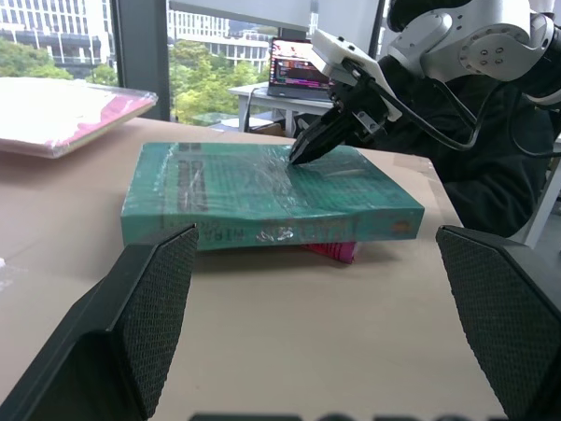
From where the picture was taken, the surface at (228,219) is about 272 mm away.
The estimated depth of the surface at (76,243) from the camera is 297 mm.
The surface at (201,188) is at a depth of 315 mm.
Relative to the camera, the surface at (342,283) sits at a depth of 278 mm.
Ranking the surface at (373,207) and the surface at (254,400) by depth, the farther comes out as the surface at (373,207).
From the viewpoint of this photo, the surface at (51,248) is 287 mm away.
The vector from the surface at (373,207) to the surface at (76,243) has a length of 245 mm.
